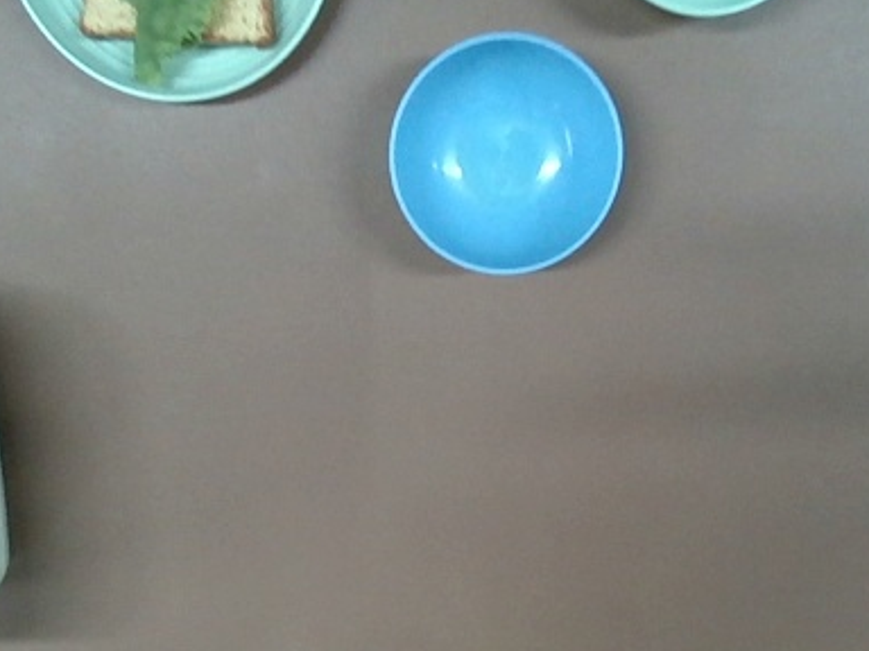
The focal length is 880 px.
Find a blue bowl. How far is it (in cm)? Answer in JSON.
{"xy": [505, 152], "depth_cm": 54.8}
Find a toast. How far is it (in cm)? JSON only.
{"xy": [243, 19], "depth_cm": 51.5}
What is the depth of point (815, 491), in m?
0.620
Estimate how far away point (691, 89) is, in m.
0.544
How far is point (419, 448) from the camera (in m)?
0.620
